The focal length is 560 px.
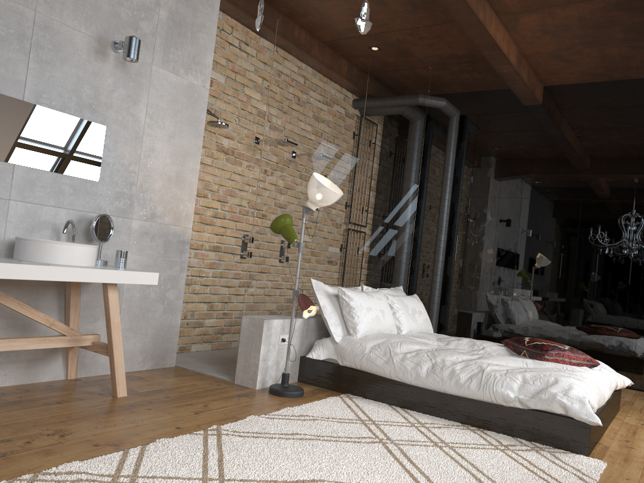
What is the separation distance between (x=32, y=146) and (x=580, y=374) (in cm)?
382

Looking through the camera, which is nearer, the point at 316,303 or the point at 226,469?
the point at 226,469

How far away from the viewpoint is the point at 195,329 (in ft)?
16.9

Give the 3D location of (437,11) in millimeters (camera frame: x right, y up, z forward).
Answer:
(1059, 2115, 5117)

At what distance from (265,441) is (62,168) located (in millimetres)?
2114

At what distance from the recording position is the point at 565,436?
3293 mm

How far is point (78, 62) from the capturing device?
3.55 meters

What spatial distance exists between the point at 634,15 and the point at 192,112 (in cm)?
384

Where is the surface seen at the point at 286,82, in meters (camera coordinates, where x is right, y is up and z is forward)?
(-0.28, 1.23, 4.32)

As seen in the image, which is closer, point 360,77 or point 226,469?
point 226,469

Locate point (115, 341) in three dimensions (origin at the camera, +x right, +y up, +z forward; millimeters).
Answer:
(-1240, -602, 3346)

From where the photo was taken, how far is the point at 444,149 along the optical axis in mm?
7320

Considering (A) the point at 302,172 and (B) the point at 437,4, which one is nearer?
(A) the point at 302,172

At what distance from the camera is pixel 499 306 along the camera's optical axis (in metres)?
6.74

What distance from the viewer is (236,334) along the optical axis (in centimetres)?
562

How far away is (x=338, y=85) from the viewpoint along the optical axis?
4.93m

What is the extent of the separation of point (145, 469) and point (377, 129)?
13.3 ft

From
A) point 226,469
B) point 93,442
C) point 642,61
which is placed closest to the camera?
point 226,469

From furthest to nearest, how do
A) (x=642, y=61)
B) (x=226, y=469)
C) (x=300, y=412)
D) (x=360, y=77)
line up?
(x=642, y=61) → (x=360, y=77) → (x=300, y=412) → (x=226, y=469)

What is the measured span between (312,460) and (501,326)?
462 cm

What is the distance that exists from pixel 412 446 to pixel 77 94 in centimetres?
295

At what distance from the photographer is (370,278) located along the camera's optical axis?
5.68m

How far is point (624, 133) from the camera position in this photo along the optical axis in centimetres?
617
